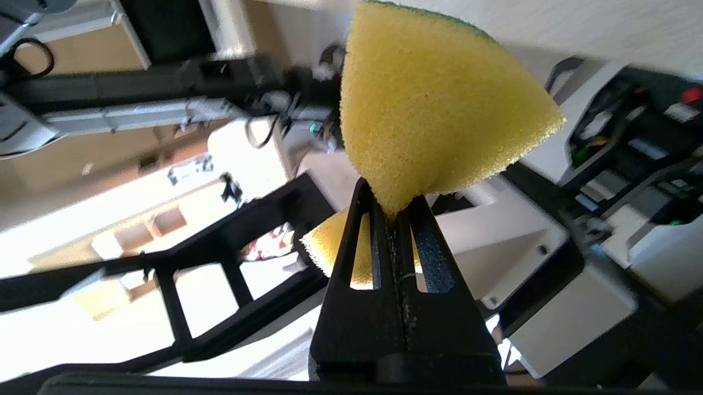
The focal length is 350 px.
**The spot at (x=618, y=347) is how far from the camera?**
Around 34.2 cm.

**Depth ordering question: the spot at (x=166, y=273) in front of the spot at (x=467, y=235) relative to the camera? (yes/no)**
yes

**Compute the depth of the spot at (x=145, y=299) in camera coordinates.**
Looks like 336.4 cm.

**Which is the more faraway one, the spot at (x=647, y=230) or the spot at (x=350, y=345)?**
The spot at (x=647, y=230), by depth.

**What's the depth to the spot at (x=624, y=137)?**
That's 83.6 cm.

